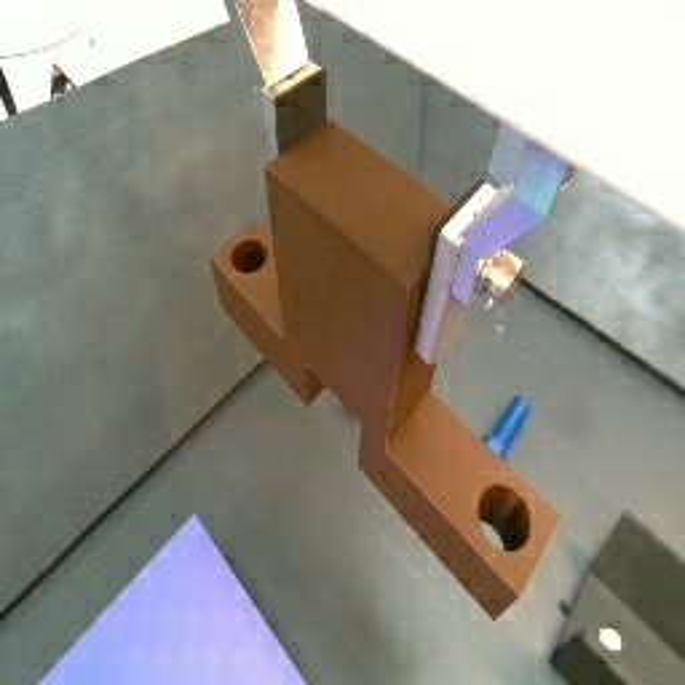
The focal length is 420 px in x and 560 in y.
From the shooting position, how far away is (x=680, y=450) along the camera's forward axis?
341mm

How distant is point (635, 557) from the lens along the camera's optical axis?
0.273m

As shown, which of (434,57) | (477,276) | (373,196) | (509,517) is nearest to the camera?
(434,57)

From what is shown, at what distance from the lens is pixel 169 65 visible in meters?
0.333

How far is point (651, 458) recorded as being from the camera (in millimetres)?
337

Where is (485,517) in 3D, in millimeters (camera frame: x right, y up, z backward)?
(74, -63, -204)

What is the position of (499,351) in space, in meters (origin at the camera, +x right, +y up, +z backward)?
(0.155, -0.004, -0.393)

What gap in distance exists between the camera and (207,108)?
0.350 metres

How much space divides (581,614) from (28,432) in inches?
14.95

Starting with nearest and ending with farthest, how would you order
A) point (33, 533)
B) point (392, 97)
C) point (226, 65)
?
point (33, 533), point (226, 65), point (392, 97)

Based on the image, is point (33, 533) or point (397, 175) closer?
point (397, 175)

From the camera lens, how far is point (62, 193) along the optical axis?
29.1 cm

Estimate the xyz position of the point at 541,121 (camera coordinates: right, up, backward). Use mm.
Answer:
(33, 26, -65)

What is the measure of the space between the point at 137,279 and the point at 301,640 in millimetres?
227

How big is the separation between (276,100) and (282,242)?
41 mm

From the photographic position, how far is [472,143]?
18.04 inches

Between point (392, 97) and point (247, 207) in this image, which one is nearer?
point (247, 207)

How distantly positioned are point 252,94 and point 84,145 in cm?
14.3

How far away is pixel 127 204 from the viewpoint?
0.315m

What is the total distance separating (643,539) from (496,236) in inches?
10.15

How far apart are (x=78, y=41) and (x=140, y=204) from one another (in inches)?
7.42

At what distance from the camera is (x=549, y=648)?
27.0cm

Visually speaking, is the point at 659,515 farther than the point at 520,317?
No
